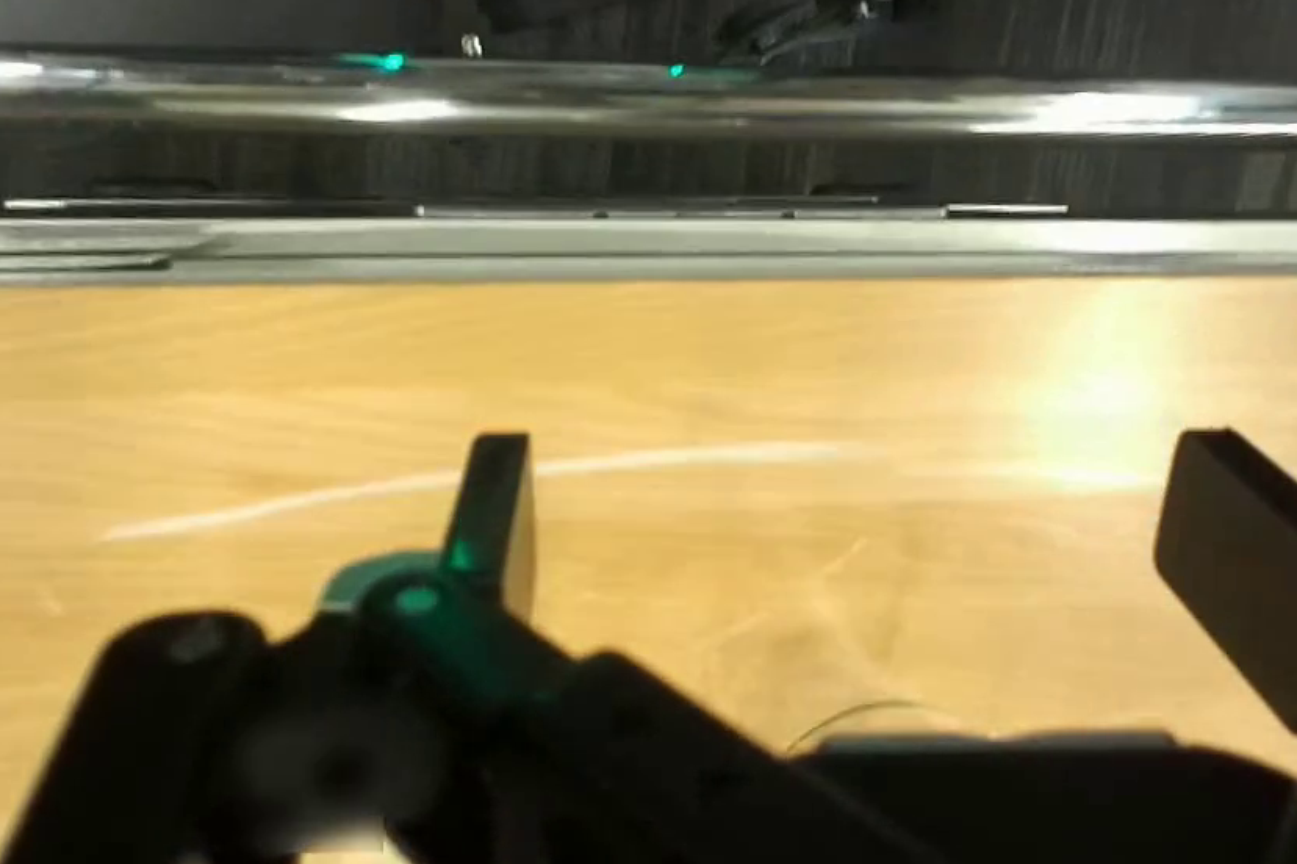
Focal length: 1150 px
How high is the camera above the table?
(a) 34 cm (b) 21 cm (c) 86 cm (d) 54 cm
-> a
